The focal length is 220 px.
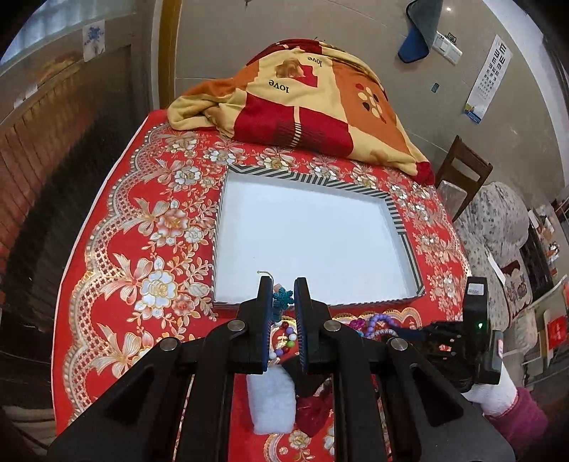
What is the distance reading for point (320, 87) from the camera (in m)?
0.488

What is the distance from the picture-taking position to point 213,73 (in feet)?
2.047

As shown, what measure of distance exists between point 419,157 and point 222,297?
0.669 meters

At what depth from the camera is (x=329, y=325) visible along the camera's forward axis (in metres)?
0.077

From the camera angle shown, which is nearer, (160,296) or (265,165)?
(160,296)

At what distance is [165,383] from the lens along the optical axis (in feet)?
0.149

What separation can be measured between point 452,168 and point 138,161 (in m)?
1.234

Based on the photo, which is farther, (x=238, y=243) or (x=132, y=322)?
(x=238, y=243)

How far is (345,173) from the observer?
0.474 m

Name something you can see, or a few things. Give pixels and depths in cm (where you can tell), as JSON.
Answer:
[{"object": "red floral tablecloth", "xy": [142, 248], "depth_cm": 26.5}, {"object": "striped tray", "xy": [359, 188], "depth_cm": 40.6}, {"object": "folded blanket", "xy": [313, 103], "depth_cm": 47.3}, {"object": "purple bead bracelet", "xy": [380, 318]}, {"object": "multicolour bead bracelet", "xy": [289, 335]}, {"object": "snowflake-bead bracelet", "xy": [282, 295]}]

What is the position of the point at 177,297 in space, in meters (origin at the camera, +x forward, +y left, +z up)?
(0.245, 0.130, -0.081)

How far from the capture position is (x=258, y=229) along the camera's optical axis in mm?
329

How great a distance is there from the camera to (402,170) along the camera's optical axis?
559 millimetres

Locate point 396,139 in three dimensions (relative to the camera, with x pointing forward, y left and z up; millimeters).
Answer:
(559, -350, 287)

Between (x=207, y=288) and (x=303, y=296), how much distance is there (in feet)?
0.655

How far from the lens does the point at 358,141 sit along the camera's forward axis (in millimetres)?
481

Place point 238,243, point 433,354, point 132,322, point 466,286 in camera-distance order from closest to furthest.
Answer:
point 433,354, point 132,322, point 238,243, point 466,286

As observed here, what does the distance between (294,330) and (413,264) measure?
0.794 ft
